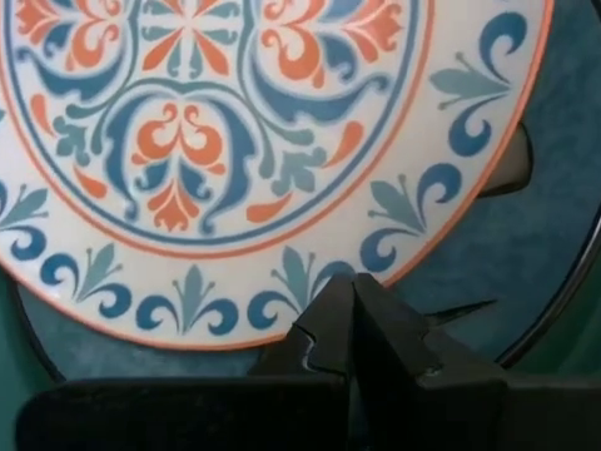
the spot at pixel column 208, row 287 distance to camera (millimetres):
135
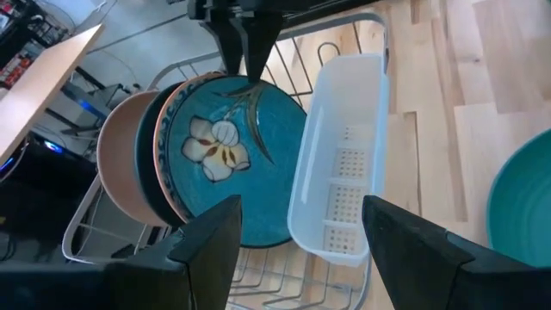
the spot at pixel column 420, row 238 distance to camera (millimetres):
71
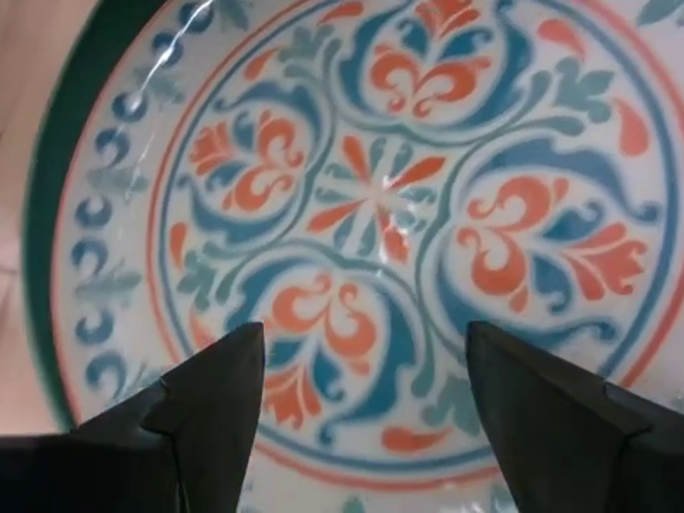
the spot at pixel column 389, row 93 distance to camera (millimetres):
138
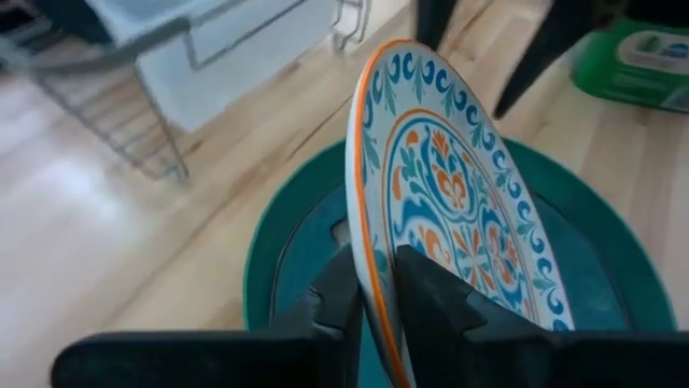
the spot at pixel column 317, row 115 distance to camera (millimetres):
345
